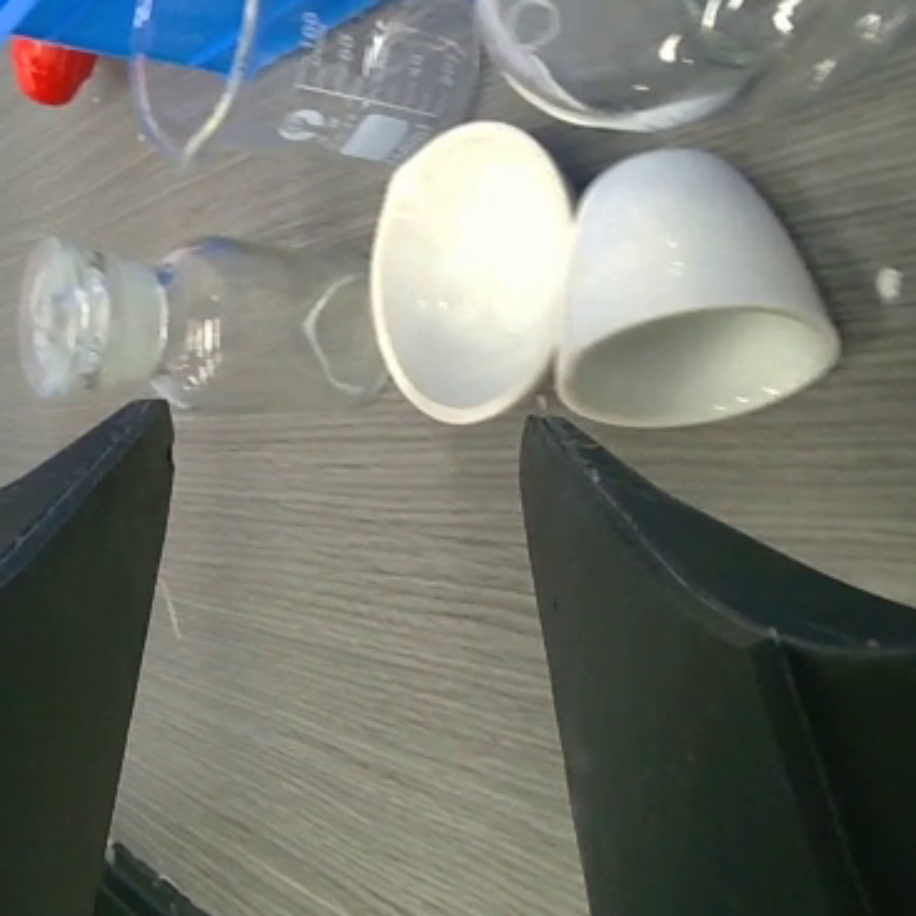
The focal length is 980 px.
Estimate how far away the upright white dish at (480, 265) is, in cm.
21.3
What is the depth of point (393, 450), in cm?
26.5
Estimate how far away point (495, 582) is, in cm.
23.3
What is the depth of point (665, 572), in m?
0.087
